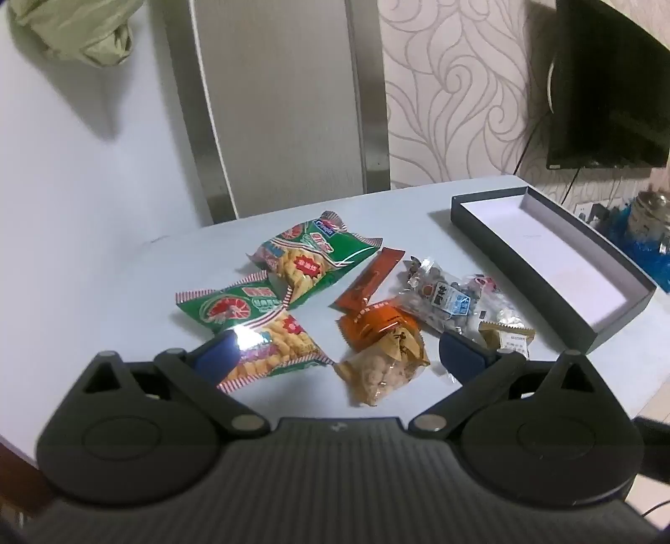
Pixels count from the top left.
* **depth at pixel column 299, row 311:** 31.4 cm.
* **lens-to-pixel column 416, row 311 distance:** 28.5 cm.
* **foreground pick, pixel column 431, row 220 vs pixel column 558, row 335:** Pixel column 558, row 335.
